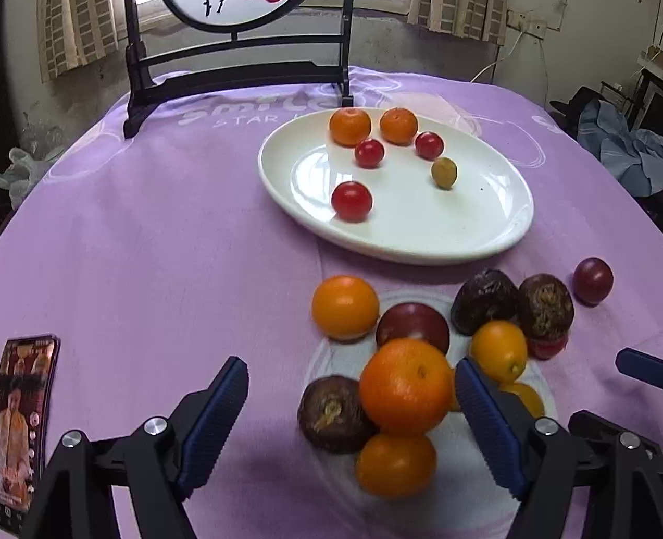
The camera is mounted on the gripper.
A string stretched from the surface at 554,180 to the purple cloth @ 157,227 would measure 45.7 centimeters.
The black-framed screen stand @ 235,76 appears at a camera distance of 43.2 centimeters.
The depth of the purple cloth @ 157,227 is 25.1 centimeters.
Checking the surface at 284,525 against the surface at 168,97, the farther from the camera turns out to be the surface at 168,97.
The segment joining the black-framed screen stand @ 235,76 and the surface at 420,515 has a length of 57.0 centimeters.
